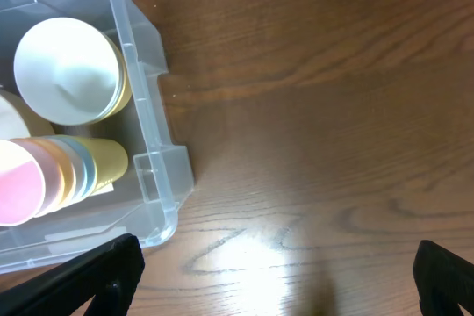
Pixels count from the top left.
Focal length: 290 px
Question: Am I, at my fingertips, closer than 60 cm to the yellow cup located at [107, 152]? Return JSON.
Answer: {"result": true}

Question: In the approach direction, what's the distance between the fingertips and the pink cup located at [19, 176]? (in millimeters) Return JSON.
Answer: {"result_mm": 140}

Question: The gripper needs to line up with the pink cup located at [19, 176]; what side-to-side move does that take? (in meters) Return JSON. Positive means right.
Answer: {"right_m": -0.219}

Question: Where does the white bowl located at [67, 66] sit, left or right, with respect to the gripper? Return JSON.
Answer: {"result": "left"}

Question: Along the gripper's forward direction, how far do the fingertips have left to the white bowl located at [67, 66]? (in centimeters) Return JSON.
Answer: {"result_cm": 28.3}

